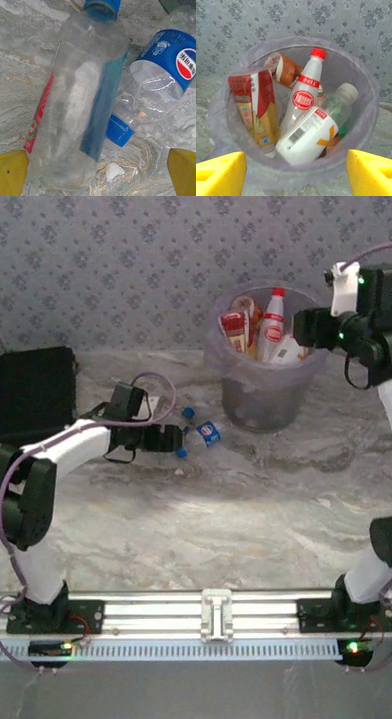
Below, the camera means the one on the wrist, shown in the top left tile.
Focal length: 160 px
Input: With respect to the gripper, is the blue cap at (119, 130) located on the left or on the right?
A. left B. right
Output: B. right
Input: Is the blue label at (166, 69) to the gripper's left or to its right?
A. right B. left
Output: A. right
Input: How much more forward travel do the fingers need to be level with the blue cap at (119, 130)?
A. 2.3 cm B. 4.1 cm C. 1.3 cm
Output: B. 4.1 cm
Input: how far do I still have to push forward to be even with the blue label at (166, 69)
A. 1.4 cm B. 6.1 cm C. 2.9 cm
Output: B. 6.1 cm
